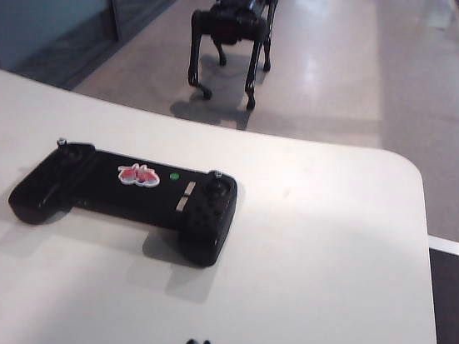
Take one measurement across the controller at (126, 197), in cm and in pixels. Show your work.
Physical size: about 20.9 cm
Opposite edges: (29, 174), (230, 223)
Size in pixels = sqrt((230 - 29)^2 + (223 - 174)^2) = 207 px
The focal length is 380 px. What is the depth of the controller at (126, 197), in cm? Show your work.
Depth = focal length * physical size / size in pixels = 380 * 20.9 / 207 = 38.4 cm
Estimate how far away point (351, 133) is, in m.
1.804
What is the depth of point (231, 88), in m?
2.060
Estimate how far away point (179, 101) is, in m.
1.935
